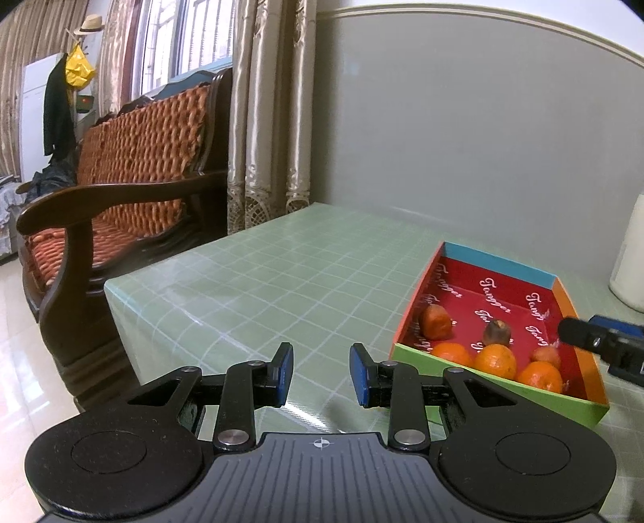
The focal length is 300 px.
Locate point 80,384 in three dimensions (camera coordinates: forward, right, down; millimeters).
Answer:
(533, -598, 264)

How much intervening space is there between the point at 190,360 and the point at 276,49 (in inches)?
28.34

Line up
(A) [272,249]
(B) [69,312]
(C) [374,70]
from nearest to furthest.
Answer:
(A) [272,249], (B) [69,312], (C) [374,70]

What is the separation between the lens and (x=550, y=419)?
55 mm

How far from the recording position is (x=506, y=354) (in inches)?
8.05

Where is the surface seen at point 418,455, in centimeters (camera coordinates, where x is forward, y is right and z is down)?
(5.5, 2.1, 3.9)

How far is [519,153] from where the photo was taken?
50.1 centimetres

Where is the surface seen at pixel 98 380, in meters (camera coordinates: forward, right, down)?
(0.578, -0.569, 0.262)

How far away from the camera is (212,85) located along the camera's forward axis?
70.9 cm

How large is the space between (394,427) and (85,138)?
2.26 meters

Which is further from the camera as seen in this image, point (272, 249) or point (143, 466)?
point (272, 249)

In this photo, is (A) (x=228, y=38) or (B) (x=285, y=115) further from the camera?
(A) (x=228, y=38)

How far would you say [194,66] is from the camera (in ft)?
3.66

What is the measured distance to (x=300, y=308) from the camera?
1.031 feet

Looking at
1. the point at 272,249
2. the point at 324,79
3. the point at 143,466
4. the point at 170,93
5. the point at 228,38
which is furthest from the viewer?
the point at 228,38

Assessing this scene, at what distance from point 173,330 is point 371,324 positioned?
0.20 metres

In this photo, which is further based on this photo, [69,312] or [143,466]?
[69,312]

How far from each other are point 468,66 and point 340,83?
1.083 ft

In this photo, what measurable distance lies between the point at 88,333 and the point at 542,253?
1.07m

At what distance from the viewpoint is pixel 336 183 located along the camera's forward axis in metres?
0.77

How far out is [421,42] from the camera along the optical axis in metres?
0.51

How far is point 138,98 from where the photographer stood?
104.6 cm

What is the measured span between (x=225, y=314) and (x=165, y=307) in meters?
0.07
